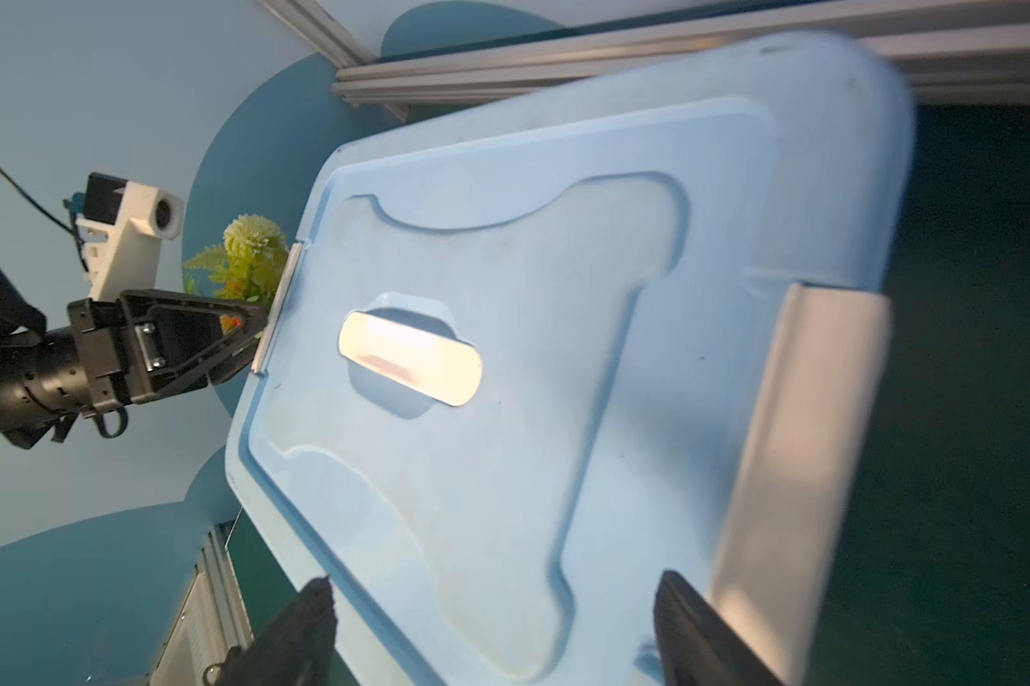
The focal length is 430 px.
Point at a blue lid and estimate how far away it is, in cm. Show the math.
Position in the image: (581, 232)
Endpoints: (372, 629), (699, 54)
Span in the image = √((699 - 372)² + (629 - 54)²) = 661 px
True span ≈ 22.7 cm
Distance from the camera = focal length · true span / span in the image = 430 · 22.7 / 661 = 14.8 cm
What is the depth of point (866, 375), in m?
0.093
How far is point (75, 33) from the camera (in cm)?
45.1
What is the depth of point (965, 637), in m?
0.187
